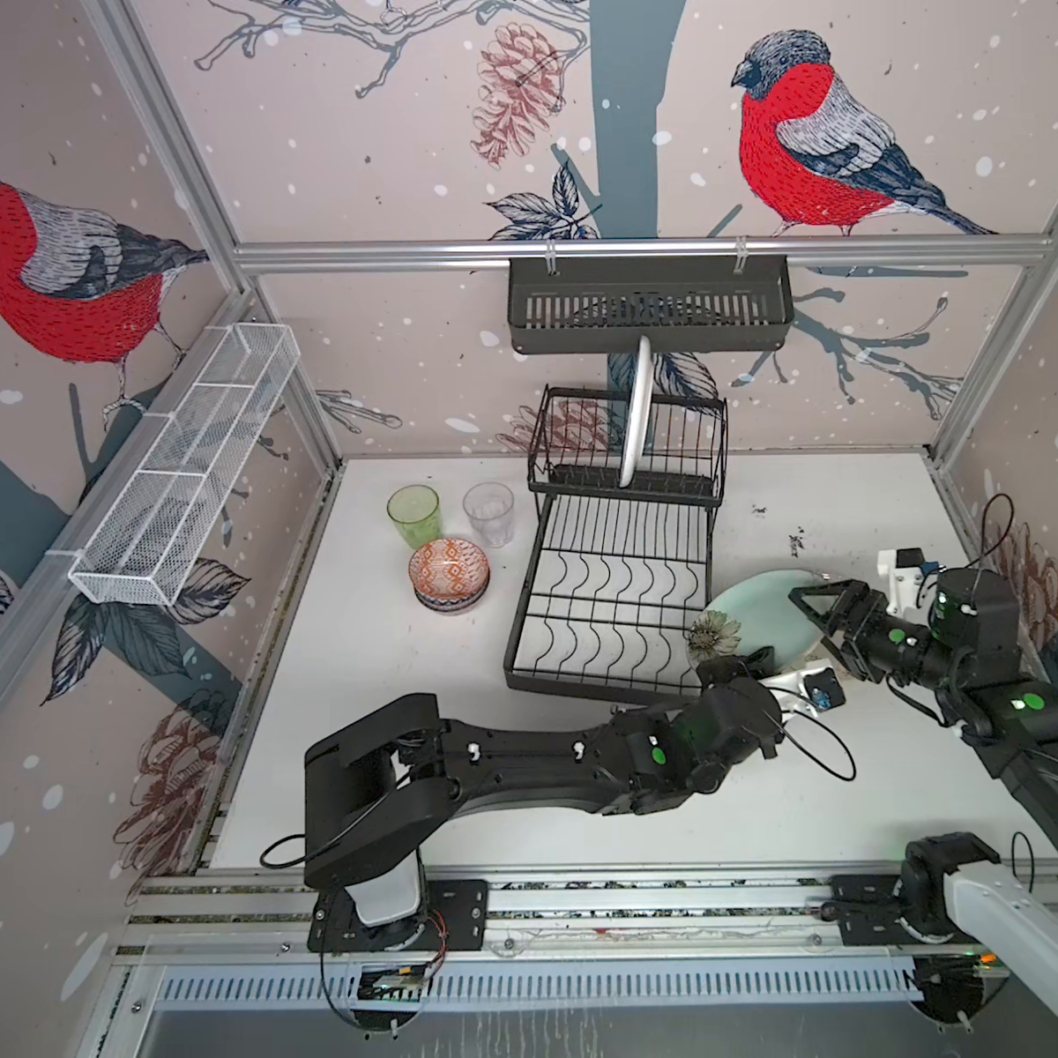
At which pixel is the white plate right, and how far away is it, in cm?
(639, 407), 78.3 cm
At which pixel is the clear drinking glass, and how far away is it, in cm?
(489, 507), 112.9 cm
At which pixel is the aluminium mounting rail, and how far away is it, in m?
(948, 916), 0.638 m
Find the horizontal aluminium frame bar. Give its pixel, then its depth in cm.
(509, 257), 92.7 cm
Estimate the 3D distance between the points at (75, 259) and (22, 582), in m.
0.353
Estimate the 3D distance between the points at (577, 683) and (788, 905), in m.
0.372
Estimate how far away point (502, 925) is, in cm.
75.4
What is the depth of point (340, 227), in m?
0.935
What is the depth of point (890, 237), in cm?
95.0
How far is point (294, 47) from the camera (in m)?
0.770
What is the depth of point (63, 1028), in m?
0.681
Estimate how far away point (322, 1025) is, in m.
0.684
